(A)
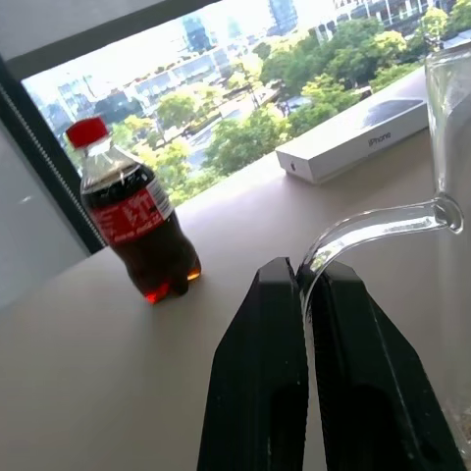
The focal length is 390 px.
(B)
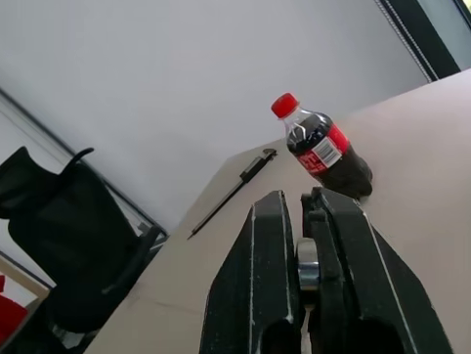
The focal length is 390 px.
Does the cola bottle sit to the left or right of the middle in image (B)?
right
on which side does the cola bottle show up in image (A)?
left
